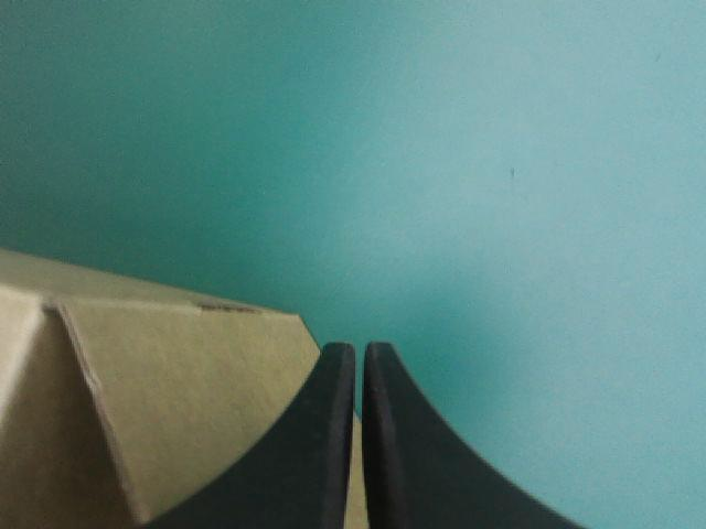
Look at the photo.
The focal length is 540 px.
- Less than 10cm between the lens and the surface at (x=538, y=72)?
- No.
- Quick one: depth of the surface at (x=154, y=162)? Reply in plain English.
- About 29.7cm from the camera.
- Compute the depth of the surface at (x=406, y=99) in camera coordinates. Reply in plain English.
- The camera is 28.0cm from the surface at (x=406, y=99).
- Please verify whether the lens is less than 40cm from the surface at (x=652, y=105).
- Yes.
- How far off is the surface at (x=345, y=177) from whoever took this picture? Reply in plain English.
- Looks like 28.1cm.
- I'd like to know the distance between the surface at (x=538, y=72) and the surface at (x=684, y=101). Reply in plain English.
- Approximately 6.8cm.
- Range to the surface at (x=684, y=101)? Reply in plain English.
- Roughly 25.8cm from the viewpoint.
